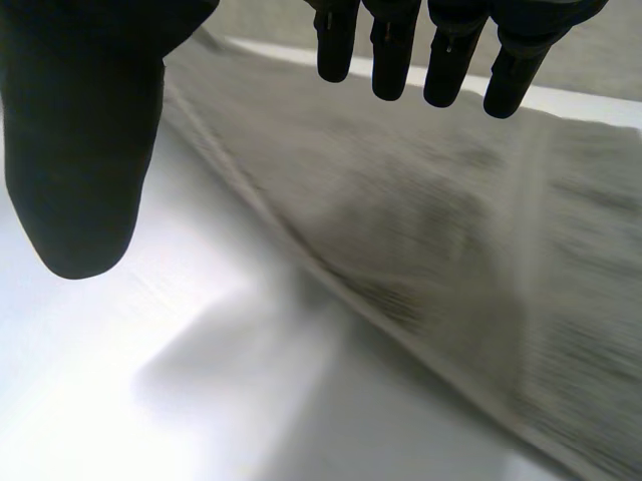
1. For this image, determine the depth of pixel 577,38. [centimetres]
54.2
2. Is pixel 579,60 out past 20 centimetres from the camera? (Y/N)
Y
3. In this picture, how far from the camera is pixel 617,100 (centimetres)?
54.2
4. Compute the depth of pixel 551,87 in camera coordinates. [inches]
22.9
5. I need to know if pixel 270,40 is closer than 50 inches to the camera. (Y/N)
Y
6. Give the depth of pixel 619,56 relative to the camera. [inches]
20.9
